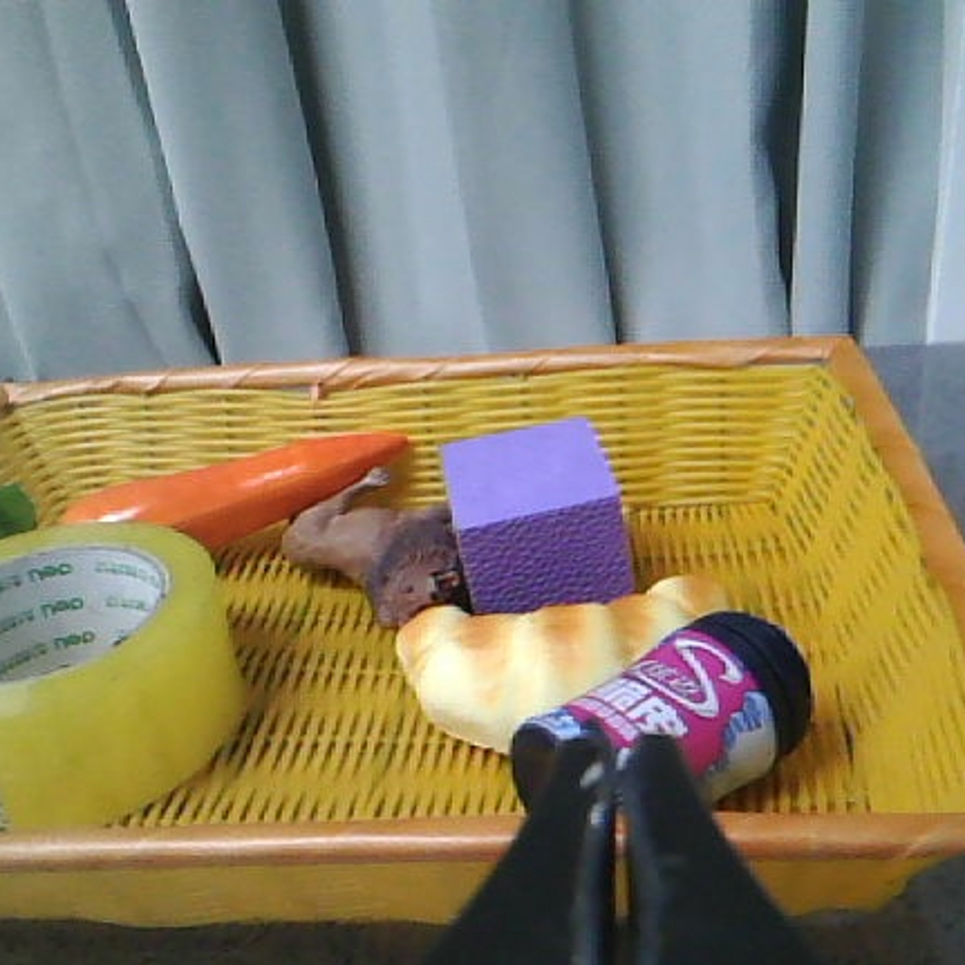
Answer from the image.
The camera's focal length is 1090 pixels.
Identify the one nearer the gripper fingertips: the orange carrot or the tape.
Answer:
tape
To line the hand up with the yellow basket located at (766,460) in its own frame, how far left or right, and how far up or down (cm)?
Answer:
right: 7.1, then down: 7.4
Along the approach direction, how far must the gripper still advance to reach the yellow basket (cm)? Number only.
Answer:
35.3
